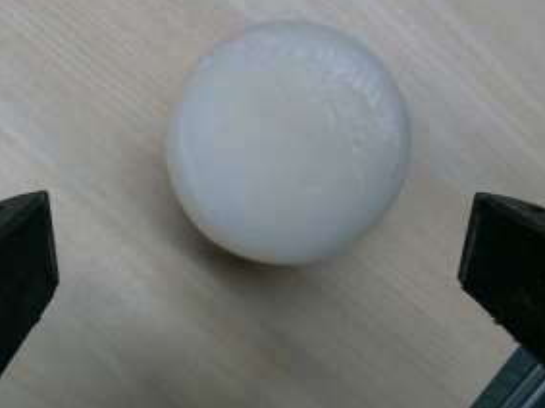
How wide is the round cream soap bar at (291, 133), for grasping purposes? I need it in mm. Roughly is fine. around 62 mm
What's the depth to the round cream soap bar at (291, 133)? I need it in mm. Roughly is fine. around 102 mm
